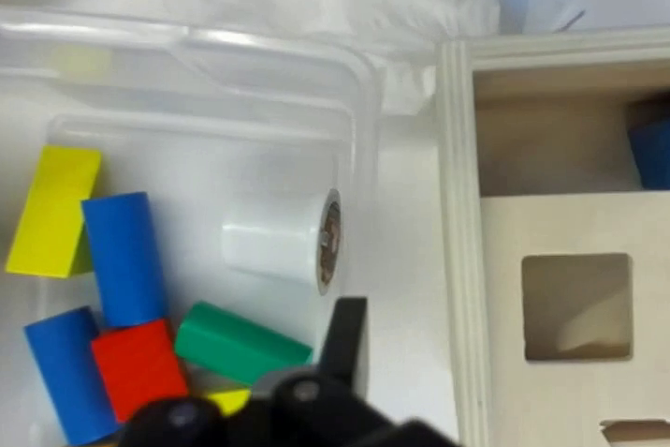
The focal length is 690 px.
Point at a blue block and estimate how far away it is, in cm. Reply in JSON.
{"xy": [62, 335], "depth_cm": 32.1}
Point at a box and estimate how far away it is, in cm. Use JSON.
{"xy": [635, 378], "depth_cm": 22.7}
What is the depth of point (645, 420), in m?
0.233
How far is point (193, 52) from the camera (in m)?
0.237
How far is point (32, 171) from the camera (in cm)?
34.7
